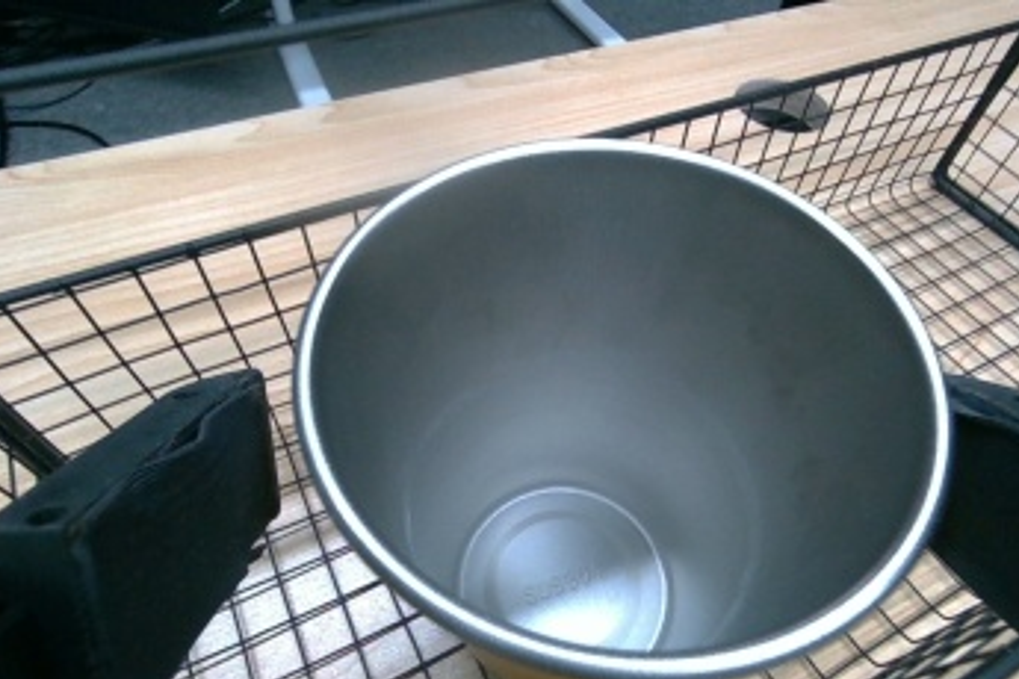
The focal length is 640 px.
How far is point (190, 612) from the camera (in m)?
0.07
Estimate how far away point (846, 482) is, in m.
0.09
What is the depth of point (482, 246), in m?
0.12
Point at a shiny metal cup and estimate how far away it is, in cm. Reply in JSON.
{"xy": [621, 411], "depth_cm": 15.4}
